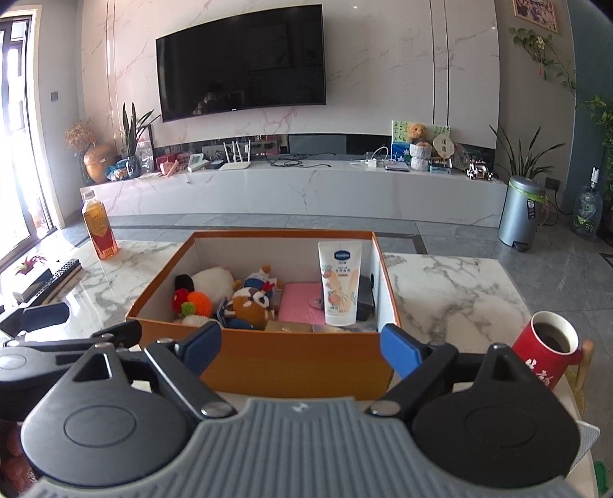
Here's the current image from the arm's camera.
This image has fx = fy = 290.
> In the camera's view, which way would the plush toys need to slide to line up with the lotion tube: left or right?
Right
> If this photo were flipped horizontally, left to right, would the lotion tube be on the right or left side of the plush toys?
Left
